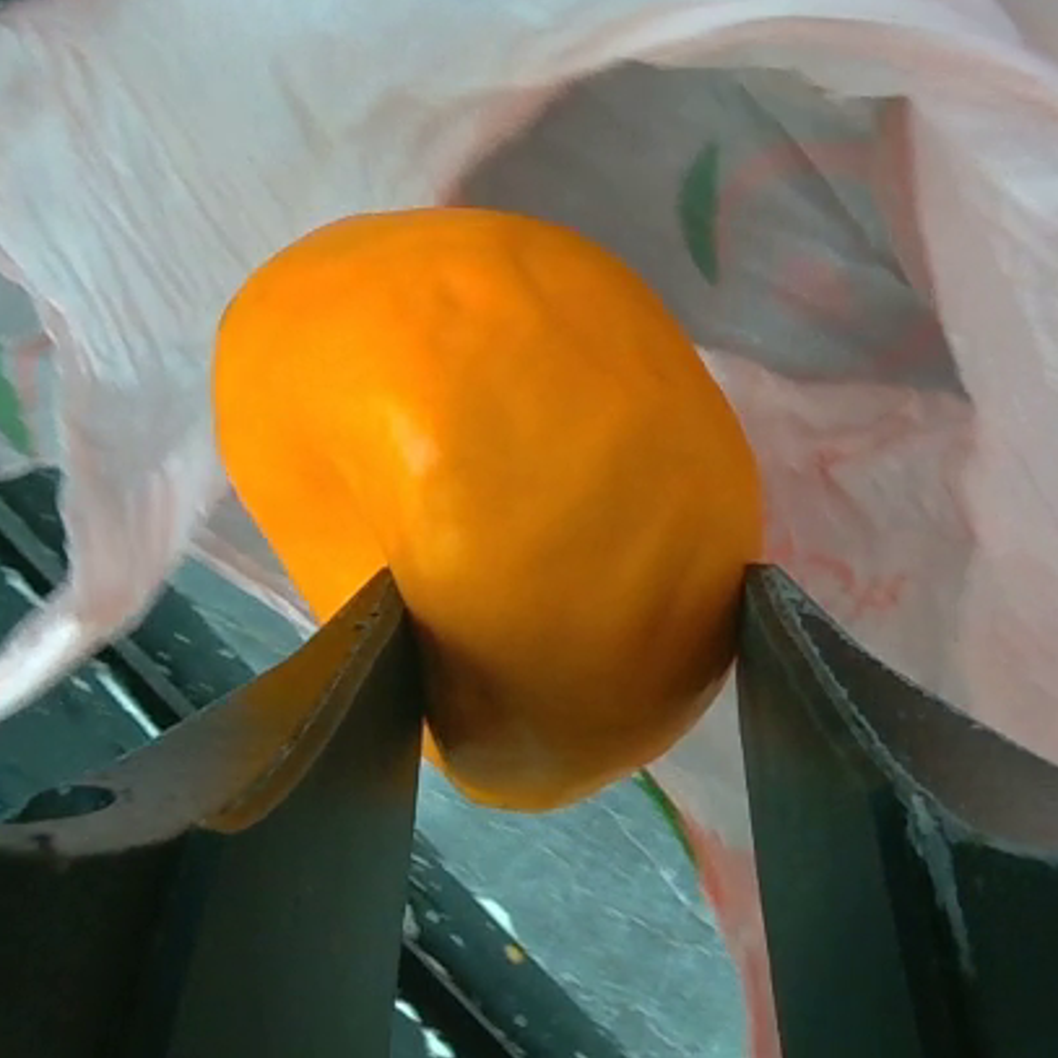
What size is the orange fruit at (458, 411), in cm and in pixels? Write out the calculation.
Physical size ≈ 7.5 cm
Edge pixels: (333, 223), (674, 736)
Size in pixels = sqrt((674 - 333)^2 + (736 - 223)^2) = 616 px
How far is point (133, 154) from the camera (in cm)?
21.6
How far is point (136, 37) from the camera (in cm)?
20.7
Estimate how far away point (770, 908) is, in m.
0.121
